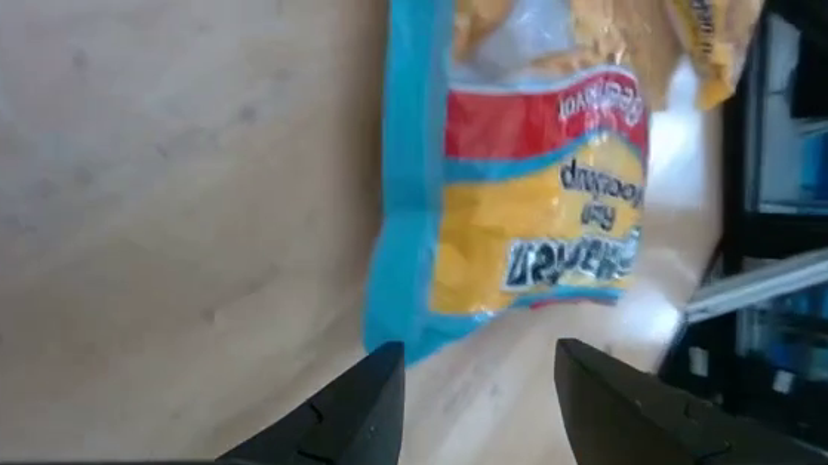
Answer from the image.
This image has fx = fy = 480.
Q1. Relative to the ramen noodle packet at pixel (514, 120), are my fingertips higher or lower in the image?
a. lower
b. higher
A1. a.

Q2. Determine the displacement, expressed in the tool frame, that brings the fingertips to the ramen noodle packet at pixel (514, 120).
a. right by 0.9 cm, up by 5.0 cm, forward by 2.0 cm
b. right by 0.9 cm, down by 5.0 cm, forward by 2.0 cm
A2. a.

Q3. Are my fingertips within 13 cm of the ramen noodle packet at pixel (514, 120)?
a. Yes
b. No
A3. a.

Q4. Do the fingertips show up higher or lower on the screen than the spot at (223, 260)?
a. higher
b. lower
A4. b.

